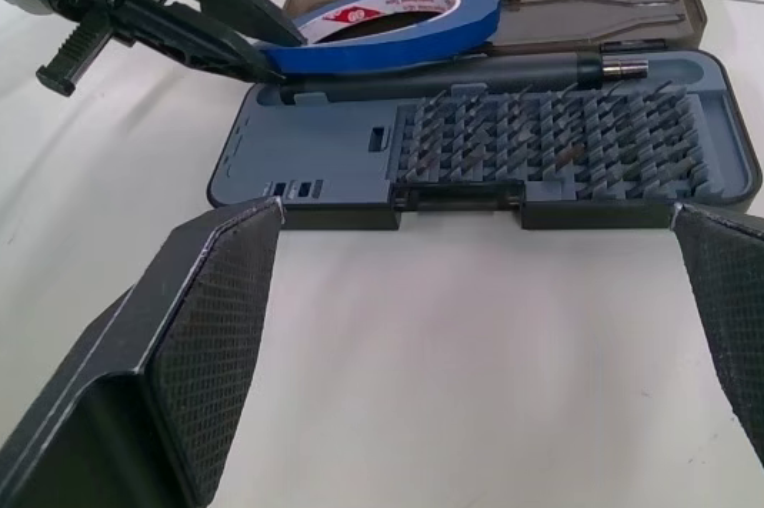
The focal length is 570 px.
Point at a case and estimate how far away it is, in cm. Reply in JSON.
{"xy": [606, 157], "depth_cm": 20.4}
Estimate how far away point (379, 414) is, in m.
0.174
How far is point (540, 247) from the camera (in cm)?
20.3
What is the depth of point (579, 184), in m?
0.201
